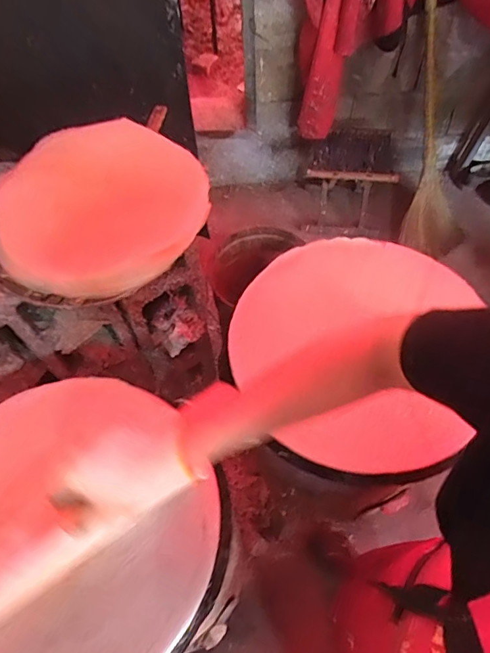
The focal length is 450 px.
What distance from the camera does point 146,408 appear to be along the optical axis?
0.614 meters

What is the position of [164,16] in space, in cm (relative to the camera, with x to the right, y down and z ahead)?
(-16.3, -62.5, 94.4)

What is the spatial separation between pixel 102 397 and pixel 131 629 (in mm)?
281

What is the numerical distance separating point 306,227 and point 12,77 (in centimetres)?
115.0

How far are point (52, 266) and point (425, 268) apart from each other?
0.600 metres

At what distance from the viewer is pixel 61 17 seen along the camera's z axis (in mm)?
1148

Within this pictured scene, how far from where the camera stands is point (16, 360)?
94.4 centimetres

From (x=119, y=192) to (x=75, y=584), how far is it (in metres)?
0.641

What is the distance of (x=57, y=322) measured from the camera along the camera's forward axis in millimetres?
928

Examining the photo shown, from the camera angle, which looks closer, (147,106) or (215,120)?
(147,106)

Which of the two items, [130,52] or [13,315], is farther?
[130,52]

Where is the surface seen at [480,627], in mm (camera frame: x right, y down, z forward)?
(142, 182, 263)

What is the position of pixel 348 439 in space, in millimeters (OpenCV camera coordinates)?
(134, 147, 579)

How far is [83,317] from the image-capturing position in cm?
94.7

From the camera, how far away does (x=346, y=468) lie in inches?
22.34

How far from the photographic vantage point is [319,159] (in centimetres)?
167.9

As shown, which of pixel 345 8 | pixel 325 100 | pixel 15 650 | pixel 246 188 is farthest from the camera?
pixel 246 188

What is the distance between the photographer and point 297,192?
6.601ft

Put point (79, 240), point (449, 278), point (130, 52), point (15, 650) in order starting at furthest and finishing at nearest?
point (130, 52), point (79, 240), point (449, 278), point (15, 650)

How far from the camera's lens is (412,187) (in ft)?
6.726

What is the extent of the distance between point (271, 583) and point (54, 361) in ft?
2.751

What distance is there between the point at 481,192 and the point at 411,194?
0.930ft

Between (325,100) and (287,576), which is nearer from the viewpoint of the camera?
(287,576)
